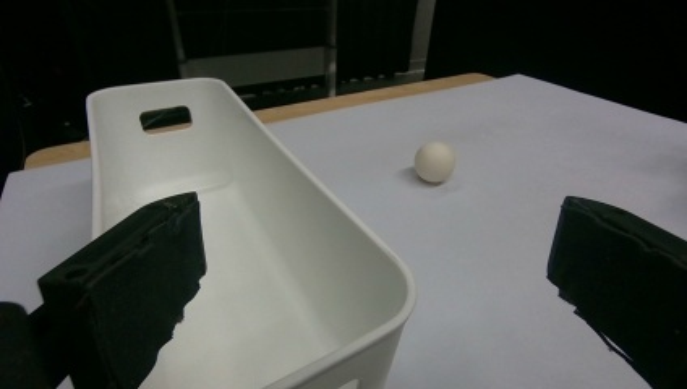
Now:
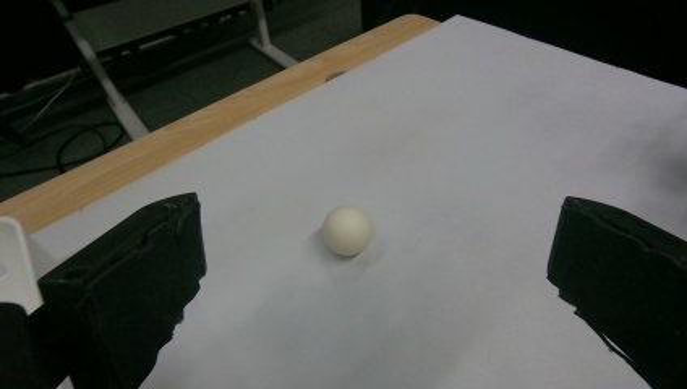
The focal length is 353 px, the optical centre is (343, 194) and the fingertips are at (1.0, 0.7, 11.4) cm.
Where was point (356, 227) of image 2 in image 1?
[444, 156]
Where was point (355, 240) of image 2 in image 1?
[442, 168]
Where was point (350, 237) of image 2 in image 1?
[438, 164]
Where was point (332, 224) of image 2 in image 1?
[426, 150]
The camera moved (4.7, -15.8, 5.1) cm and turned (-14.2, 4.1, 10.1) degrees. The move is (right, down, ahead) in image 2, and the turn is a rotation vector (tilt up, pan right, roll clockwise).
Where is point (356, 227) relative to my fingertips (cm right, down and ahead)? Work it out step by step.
In image 1: (444, 156)
Lens distortion: small
Corrected for the turn = (444, 156) rotated by (14.2, -4.1, -10.1) degrees = (406, 49)
Shift in y = 49 − 227 = -178 px
Pixels from centre = 49 − 194 = -145 px
Depth = (focal length × move down − pixels from centre × move ahead) ÷ shift = (353 × (-15.8) − (-145) × 5.1) ÷ (-178) = (-5577.4 − (-739.5)) ÷ (-178) = -4837.9 ÷ (-178) = 27.2 cm
Right of the camera = (x − centre x) × depth ÷ focal length = (356 − 343) × 27.2 ÷ 353 = 1.0 cm
Down from the camera = (y − centre y) × depth ÷ focal length = (227 − 194) × 27.2 ÷ 353 = 2.5 cm
Offset = (right, down, depth) − fingertips = (1.0, 2.5, 27.2) − (1.0, 0.7, 11.4) = (0.0, 1.8, 15.8) cm
Between the fingers? no
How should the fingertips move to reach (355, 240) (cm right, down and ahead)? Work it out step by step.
In image 1: (442, 168)
Lens distortion: small
Corrected for the turn = (442, 168) rotated by (14.2, -4.1, -10.1) degrees = (406, 62)
Shift in y = 62 − 240 = -178 px
Pixels from centre = 62 − 194 = -132 px
Depth = (focal length × move down − pixels from centre × move ahead) ÷ shift = (353 × (-15.8) − (-132) × 5.1) ÷ (-178) = (-5577.4 − (-673.2)) ÷ (-178) = -4904.2 ÷ (-178) = 27.6 cm
Right of the camera = (x − centre x) × depth ÷ focal length = (355 − 343) × 27.6 ÷ 353 = 0.9 cm
Down from the camera = (y − centre y) × depth ÷ focal length = (240 − 194) × 27.6 ÷ 353 = 3.6 cm
Offset = (right, down, depth) − fingertips = (0.9, 3.6, 27.6) − (1.0, 0.7, 11.4) = (-0.1, 2.9, 16.2) cm
Between the fingers? no
